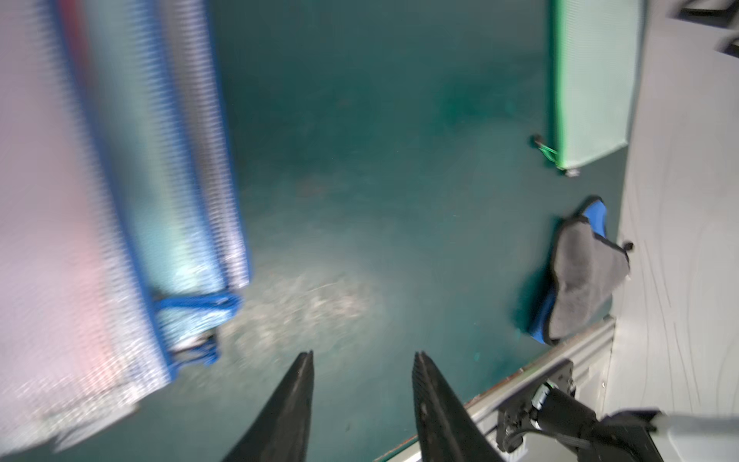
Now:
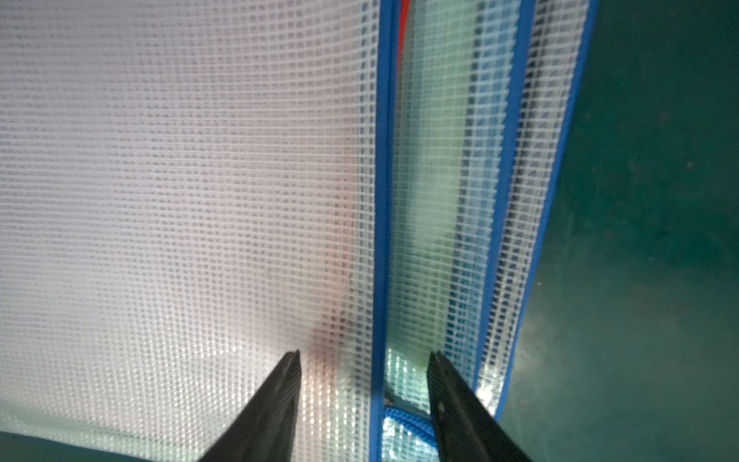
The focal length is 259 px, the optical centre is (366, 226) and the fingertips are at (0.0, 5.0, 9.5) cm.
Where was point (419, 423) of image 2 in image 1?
[203, 299]
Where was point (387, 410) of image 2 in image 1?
[163, 304]
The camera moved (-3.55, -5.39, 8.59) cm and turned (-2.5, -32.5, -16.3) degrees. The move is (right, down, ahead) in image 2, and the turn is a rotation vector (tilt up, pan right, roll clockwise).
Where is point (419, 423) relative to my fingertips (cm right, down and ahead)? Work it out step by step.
Same point in image 1: (203, 299)
Lens distortion: small
With the camera's turn undone = (203, 299) rotated by (2.5, 32.5, 16.3) degrees = (357, 255)
Disparity in y = 255 − 423 = -168 px
Pixels from centre = 255 − 226 = 29 px
Depth = (focal length × move down − pixels from centre × move ahead) / disparity = (259 × (-5.39) − 29 × 8.59) / (-168) = (-1396.01 − 249.11) / (-168) = -1645.12 / (-168) = 9.8 cm
Right of the camera ≈ 2.0 cm
Down from the camera ≈ 7.0 cm
Offset = (right, down, depth) − fingertips = (2.0, 7.0, 9.8) − (0.0, 5.0, 9.5) = (2.0, 2.0, 0.3) cm
Is that point where the fingertips would close? no
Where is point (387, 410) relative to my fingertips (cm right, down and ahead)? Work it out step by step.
Same point in image 1: (163, 304)
Lens distortion: small
With the camera's turn undone = (163, 304) rotated by (2.5, 32.5, 16.3) degrees = (331, 248)
Disparity in y = 248 − 410 = -162 px
Pixels from centre = 248 − 226 = 22 px
Depth = (focal length × move down − pixels from centre × move ahead) / disparity = (259 × (-5.39) − 22 × 8.59) / (-162) = (-1396.01 − 188.98) / (-162) = -1584.99 / (-162) = 9.8 cm
Right of the camera ≈ 0.8 cm
Down from the camera ≈ 6.5 cm
Offset = (right, down, depth) − fingertips = (0.8, 6.5, 9.8) − (0.0, 5.0, 9.5) = (0.8, 1.5, 0.3) cm
Is that point where the fingertips would close? maybe
